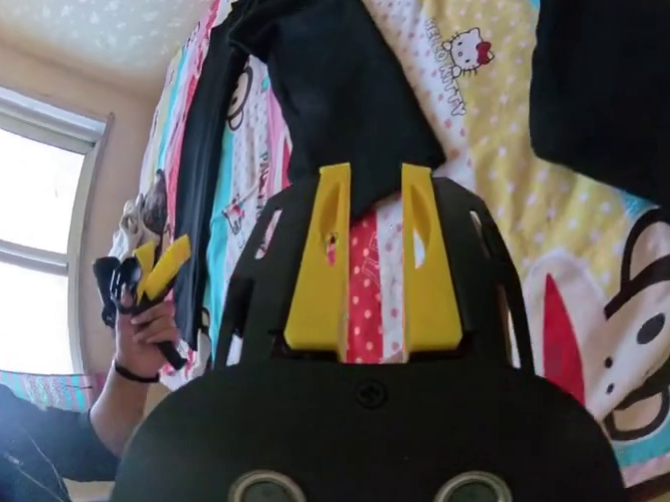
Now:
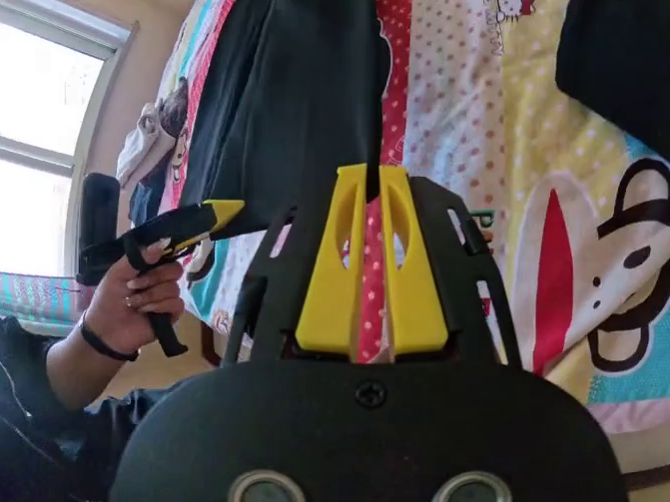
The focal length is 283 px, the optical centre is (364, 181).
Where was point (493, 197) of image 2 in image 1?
hidden
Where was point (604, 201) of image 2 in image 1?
[608, 276]
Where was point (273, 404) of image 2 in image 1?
on the gripper
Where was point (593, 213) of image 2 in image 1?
[597, 292]
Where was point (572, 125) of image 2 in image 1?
[560, 192]
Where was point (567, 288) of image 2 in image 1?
[576, 379]
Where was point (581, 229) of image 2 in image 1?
[585, 313]
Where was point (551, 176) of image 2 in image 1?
[545, 258]
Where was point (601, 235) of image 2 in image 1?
[608, 314]
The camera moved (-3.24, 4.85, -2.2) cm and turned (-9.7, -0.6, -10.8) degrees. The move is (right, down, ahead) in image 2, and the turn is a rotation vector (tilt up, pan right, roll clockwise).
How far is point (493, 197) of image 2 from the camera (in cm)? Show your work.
Match in image 1: hidden, so can't triangulate
Depth by eye ≈ 21.3 cm
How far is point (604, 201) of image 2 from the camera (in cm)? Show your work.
Match in image 1: (608, 276)
Lens distortion: too large to triangulate
Depth by eye ≈ 16.0 cm
